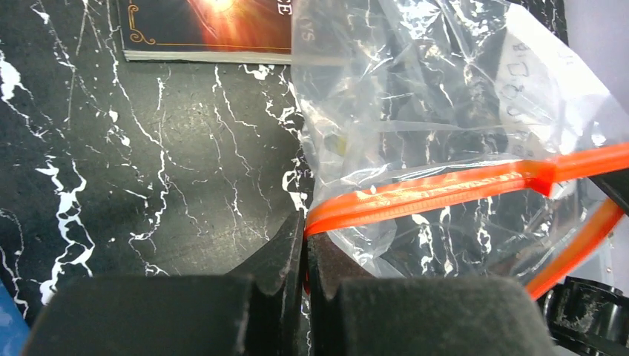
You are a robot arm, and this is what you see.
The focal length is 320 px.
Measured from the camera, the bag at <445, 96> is 41.0 cm away.
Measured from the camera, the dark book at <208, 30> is 26.8 cm away.
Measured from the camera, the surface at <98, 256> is 25.7 cm away.
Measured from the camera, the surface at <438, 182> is 13.6 cm away.
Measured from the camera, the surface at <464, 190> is 13.6 cm away.
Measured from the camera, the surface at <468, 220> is 44.4 cm away.
